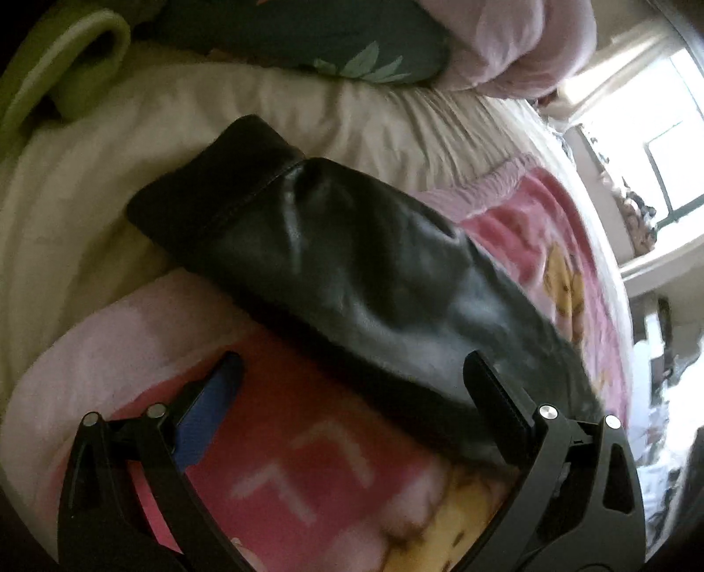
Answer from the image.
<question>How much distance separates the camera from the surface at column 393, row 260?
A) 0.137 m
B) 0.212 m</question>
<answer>A)</answer>
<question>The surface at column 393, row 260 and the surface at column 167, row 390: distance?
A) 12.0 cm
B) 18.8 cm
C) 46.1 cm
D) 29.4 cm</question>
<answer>A)</answer>
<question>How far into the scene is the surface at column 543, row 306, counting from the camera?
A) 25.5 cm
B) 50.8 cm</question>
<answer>A)</answer>
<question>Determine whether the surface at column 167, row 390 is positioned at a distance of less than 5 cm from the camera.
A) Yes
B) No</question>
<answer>B)</answer>
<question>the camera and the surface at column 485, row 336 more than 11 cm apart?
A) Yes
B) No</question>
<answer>A)</answer>
